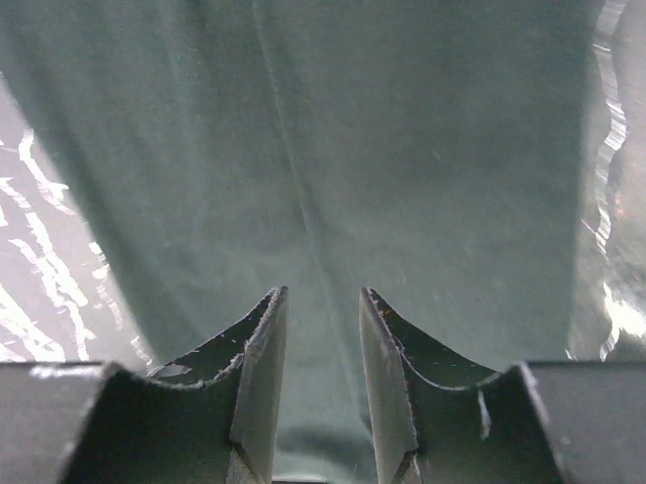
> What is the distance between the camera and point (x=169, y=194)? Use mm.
215 millimetres
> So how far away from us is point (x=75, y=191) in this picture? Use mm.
225 millimetres
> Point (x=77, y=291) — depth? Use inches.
10.5 inches
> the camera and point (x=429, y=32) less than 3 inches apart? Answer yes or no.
no
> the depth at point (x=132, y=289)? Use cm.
25.6 centimetres
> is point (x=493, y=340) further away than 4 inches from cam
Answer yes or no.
yes
